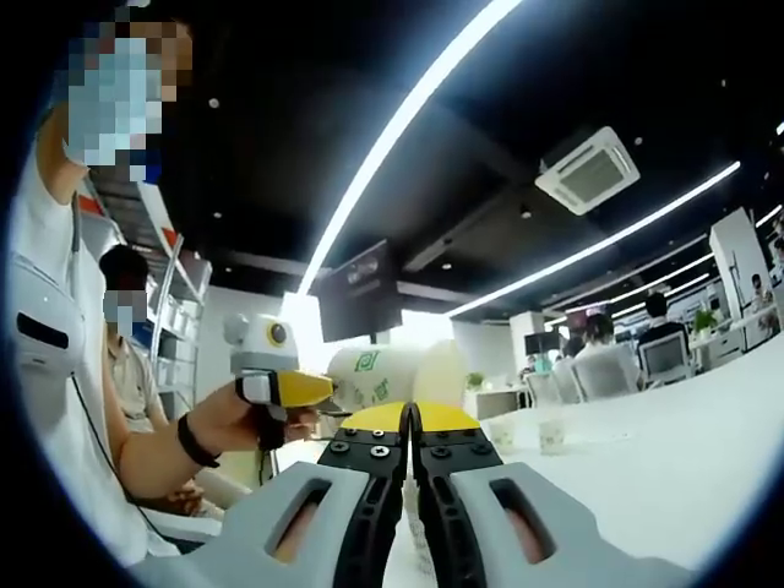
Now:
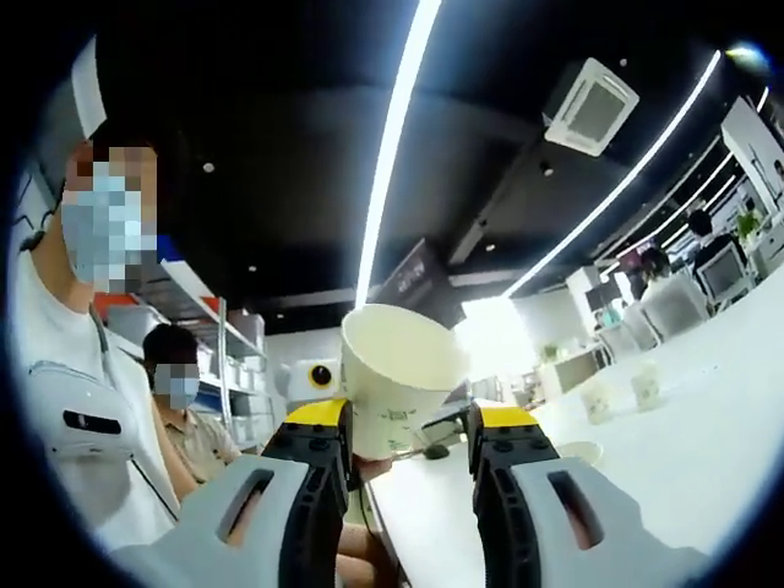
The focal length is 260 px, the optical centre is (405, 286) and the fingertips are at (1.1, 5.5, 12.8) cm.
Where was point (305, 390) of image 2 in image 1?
[263, 344]
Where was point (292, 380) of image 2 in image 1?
[250, 331]
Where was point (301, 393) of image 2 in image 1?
[259, 347]
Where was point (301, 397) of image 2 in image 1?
[258, 349]
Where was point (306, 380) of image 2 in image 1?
[264, 335]
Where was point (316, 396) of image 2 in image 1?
[273, 352]
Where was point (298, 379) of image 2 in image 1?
[257, 332]
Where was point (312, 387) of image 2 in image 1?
[270, 344]
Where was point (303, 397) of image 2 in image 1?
[259, 350]
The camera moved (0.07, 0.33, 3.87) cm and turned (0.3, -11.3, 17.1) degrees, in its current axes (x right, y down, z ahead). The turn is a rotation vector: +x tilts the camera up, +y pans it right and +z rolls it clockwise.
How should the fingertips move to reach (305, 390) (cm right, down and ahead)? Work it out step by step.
Match in image 1: (263, 344)
Lens distortion: too large to triangulate
Estimated depth ≈ 23.1 cm
Right of the camera ≈ -10.0 cm
Down from the camera ≈ 10.4 cm
Offset = (right, down, depth) − fingertips = (-10.0, 10.4, 23.1) − (1.1, 5.5, 12.8) = (-11.1, 4.9, 10.3) cm
Between the fingers? no
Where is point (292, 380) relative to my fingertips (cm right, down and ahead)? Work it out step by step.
Match in image 1: (250, 331)
Lens distortion: too large to triangulate
Estimated depth ≈ 23.6 cm
Right of the camera ≈ -11.7 cm
Down from the camera ≈ 9.7 cm
Offset = (right, down, depth) − fingertips = (-11.7, 9.7, 23.6) − (1.1, 5.5, 12.8) = (-12.8, 4.2, 10.8) cm
Between the fingers? no
